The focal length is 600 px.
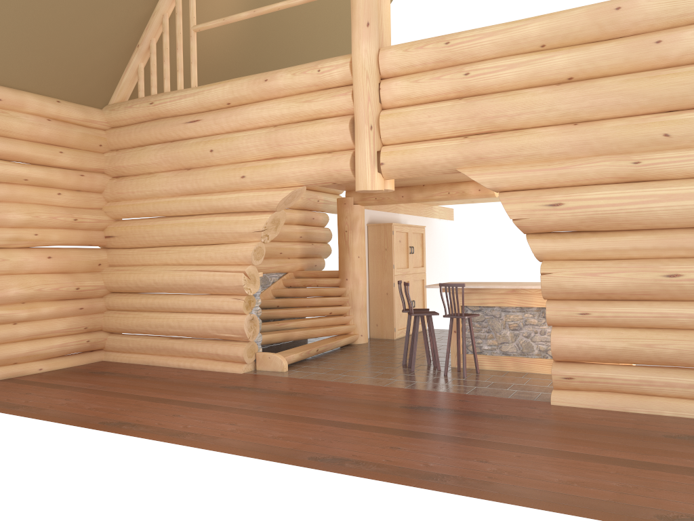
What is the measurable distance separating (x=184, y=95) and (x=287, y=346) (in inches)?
196

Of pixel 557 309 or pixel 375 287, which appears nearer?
pixel 557 309

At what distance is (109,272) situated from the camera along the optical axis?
10.4 m

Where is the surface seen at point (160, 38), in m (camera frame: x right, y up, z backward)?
(-3.25, 3.86, -10.46)

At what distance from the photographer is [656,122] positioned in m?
6.35

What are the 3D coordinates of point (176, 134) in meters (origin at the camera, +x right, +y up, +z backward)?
(-2.78, 2.05, -9.79)

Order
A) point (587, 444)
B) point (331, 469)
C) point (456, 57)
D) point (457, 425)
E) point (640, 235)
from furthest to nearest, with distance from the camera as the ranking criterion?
point (456, 57) > point (640, 235) > point (457, 425) > point (587, 444) > point (331, 469)

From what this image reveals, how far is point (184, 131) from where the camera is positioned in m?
9.69

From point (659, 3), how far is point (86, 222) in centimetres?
885

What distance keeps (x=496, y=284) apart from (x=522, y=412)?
9.46ft

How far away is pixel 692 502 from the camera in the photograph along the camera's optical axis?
13.4 ft

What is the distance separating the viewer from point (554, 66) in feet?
22.6

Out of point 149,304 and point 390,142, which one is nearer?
point 390,142

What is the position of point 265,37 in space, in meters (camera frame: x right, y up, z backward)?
(-1.66, 4.54, -12.25)

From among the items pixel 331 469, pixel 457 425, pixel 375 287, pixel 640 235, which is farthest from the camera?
pixel 375 287

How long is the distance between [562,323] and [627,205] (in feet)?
4.89

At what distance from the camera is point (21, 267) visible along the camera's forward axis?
9259 mm

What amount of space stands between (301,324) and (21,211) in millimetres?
4948

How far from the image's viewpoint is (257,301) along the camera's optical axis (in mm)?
9421

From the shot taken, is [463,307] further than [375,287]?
No

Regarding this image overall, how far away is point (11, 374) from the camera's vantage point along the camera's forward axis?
9.06m

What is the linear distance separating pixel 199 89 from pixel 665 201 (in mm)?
6826

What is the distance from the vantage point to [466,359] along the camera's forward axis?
29.9 ft
